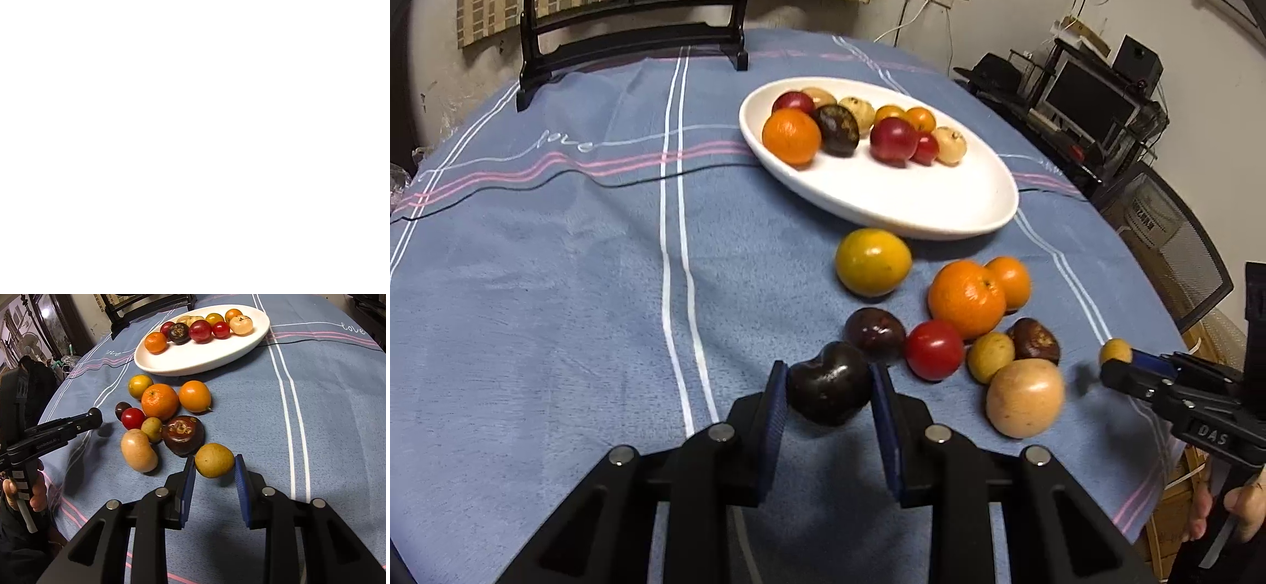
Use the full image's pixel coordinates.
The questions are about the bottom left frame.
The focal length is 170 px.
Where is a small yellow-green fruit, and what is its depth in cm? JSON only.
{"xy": [215, 460], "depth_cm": 10.9}
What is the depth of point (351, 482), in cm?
10.5
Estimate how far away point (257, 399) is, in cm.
18.5
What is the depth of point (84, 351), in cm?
124.1
